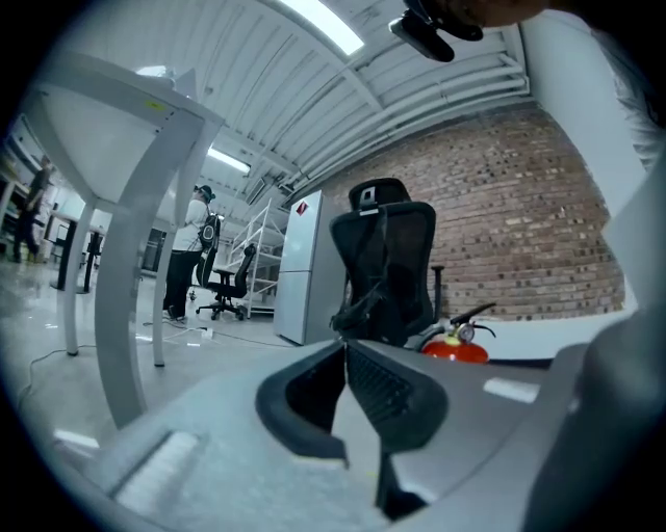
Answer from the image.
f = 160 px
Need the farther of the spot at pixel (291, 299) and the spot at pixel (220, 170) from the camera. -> the spot at pixel (220, 170)
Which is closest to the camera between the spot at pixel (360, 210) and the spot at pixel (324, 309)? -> the spot at pixel (360, 210)
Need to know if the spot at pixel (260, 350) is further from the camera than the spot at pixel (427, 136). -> nope
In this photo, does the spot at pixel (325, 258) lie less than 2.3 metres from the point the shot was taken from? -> yep
